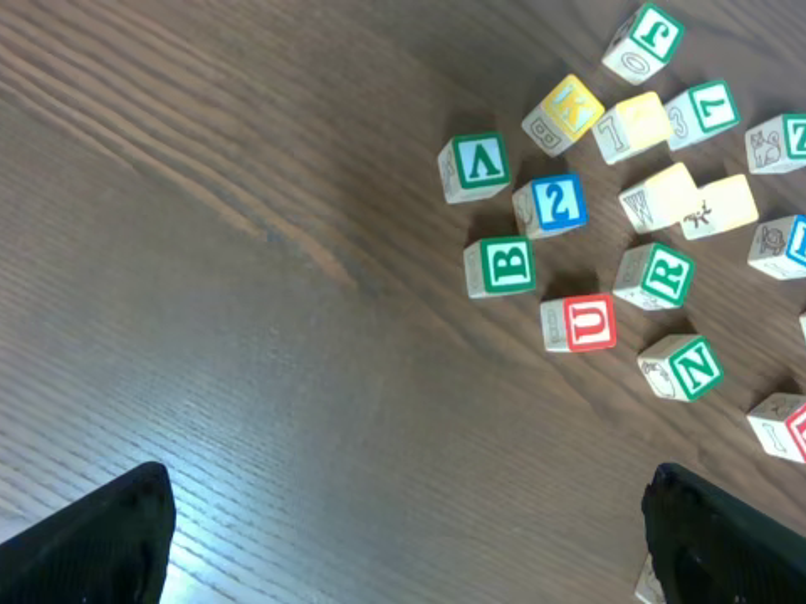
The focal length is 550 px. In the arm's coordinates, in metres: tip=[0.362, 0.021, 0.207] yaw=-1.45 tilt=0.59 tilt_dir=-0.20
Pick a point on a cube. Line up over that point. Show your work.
Cube: pixel (474, 161)
Spot straight below the gripper: (322, 399)
Gap right in the image ≈ 0.076 m
Gap up in the image ≈ 0.132 m
Image right, in the arm's axes = (cos(yaw), sin(yaw)) = (cos(-1.45), sin(-1.45)) = (0.121, -0.993)
Image up, in the arm's axes = (-sin(yaw), cos(yaw)) = (0.993, 0.121)
Move = gap right · image right + gap up · image up = 0.076 · (0.121, -0.993) + 0.132 · (0.993, 0.121) = (0.140, -0.059) m
Target = tip + move = (0.362, 0.021) + (0.140, -0.059) = (0.502, -0.038) m
Length of the move = √(0.140² + (-0.059)²) = 0.152 m
Lined up before the move (within 0.02 m)? 0.152 ≥ 0.02, so no
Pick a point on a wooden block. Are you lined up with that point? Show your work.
Wooden block: pixel (499, 267)
Spot straight below the gripper: (322, 399)
Gap right in the image ≈ 0.092 m
Gap up in the image ≈ 0.074 m
Image right, in the arm's axes = (cos(yaw), sin(yaw)) = (cos(-1.45), sin(-1.45)) = (0.121, -0.993)
Image up, in the arm's axes = (-sin(yaw), cos(yaw)) = (0.993, 0.121)
Move = gap right · image right + gap up · image up = 0.092 · (0.121, -0.993) + 0.074 · (0.993, 0.121) = (0.085, -0.082) m
Target = tip + move = (0.362, 0.021) + (0.085, -0.082) = (0.447, -0.061) m
Length of the move = √(0.085² + (-0.082)²) = 0.118 m
Lined up (within 0.02 m)? 0.118 ≥ 0.02, so no
